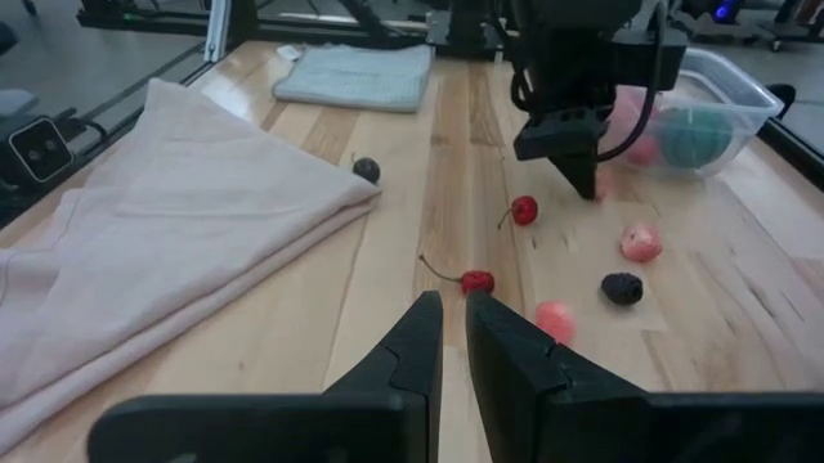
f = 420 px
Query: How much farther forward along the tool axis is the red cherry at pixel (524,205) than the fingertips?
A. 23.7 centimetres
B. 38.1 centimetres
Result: A.
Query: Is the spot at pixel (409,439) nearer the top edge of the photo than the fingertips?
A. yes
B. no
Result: B.
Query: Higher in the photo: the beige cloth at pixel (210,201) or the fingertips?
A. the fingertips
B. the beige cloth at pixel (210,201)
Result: B.
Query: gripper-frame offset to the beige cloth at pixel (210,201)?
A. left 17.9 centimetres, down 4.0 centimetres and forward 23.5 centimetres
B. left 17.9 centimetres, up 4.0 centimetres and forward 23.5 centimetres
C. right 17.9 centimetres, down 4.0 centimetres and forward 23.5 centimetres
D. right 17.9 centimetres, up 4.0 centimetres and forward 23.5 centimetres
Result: A.
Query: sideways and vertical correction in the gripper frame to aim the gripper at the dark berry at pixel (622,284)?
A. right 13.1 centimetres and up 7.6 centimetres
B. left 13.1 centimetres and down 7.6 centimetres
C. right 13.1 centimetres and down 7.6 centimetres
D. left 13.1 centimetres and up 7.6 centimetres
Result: C.
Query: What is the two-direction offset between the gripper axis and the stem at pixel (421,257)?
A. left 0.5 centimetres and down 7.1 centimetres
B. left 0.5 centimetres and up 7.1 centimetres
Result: A.
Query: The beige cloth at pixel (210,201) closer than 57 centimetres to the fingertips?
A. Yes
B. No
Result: A.
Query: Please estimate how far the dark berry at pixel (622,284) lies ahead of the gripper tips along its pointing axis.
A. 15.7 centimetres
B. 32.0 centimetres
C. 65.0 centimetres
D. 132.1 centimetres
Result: A.
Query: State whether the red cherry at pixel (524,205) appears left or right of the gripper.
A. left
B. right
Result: B.
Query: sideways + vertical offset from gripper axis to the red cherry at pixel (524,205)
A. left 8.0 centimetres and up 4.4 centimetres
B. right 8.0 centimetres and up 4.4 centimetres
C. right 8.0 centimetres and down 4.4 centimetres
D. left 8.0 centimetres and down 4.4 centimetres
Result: C.
